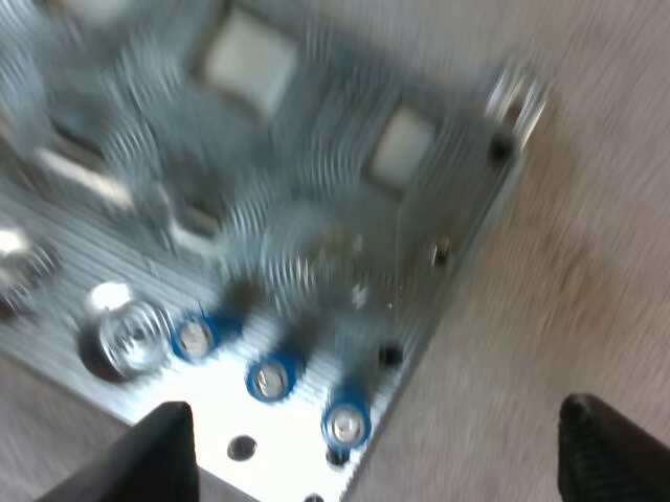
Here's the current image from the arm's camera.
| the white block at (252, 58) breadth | 3.5 cm |
